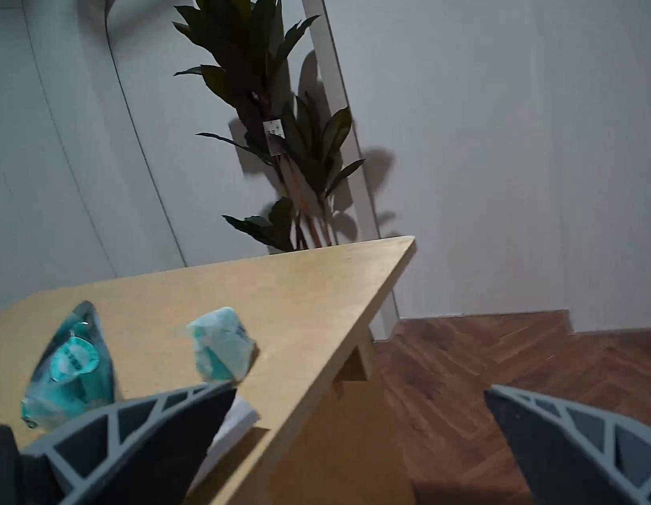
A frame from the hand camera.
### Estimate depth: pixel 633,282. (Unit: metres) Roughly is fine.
1.24 metres.

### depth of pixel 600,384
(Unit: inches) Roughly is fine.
43 inches.

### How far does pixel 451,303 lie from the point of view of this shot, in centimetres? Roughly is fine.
179 centimetres.

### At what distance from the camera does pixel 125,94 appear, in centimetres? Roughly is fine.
218 centimetres.

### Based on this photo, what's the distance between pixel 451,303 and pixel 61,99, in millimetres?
2401 millimetres.

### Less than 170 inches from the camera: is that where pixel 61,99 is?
Yes.

